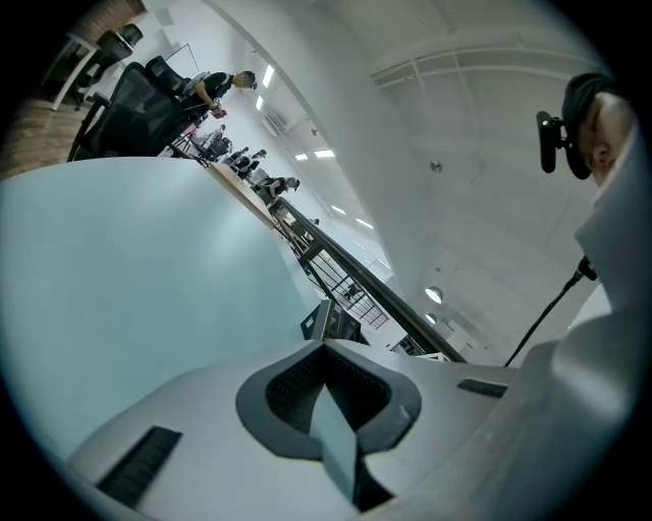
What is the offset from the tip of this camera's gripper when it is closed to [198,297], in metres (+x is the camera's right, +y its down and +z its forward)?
(-0.188, -0.001, 0.068)

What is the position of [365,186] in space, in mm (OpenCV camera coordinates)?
(765, -1442, 2780)

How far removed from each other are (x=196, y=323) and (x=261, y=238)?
0.571 m

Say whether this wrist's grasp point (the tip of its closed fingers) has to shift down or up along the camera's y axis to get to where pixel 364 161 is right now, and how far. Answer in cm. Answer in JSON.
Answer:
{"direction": "up", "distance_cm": 181.8}

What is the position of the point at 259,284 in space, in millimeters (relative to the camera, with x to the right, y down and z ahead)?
(-165, 60, 361)

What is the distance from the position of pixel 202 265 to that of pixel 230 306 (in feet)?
0.304

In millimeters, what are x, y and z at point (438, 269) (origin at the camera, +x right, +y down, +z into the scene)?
(3096, 239, 3680)

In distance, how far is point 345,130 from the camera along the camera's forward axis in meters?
1.973

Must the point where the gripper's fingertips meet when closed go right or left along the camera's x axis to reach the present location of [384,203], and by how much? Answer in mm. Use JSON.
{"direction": "right", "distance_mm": 1254}

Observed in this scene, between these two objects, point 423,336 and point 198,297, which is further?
point 423,336

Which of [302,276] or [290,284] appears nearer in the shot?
[290,284]

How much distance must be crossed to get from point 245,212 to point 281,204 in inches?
59.53

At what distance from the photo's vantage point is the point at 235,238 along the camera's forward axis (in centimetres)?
43.5

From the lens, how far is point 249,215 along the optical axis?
2.604 ft

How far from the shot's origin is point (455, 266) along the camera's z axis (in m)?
3.176

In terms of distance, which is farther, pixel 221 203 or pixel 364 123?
pixel 364 123

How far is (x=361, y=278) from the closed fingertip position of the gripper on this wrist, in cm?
67.7

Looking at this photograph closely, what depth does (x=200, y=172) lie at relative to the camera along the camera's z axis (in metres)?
0.536

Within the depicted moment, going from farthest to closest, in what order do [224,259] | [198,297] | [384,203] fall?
[384,203], [224,259], [198,297]

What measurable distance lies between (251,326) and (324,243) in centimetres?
86.9

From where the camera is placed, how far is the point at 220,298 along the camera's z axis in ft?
0.709

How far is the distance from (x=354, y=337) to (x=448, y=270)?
4403 mm

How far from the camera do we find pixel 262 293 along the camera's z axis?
34.2 centimetres

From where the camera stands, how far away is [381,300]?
64.6 centimetres

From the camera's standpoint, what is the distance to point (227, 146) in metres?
3.284

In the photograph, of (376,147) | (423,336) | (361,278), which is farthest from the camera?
(376,147)

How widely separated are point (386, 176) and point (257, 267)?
3.122m
